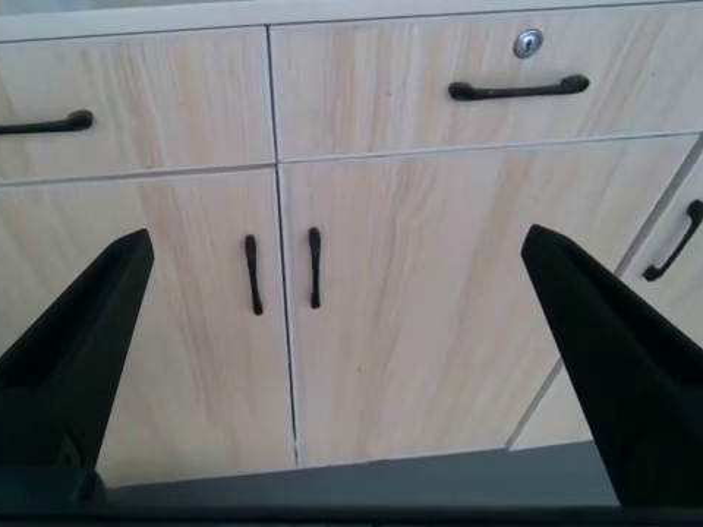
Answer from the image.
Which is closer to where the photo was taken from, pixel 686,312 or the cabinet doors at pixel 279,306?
cabinet doors at pixel 279,306
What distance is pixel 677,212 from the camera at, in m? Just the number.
0.60
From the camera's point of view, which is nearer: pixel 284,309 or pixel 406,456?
pixel 284,309
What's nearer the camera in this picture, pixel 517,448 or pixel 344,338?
pixel 344,338
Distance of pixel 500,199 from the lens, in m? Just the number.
0.51
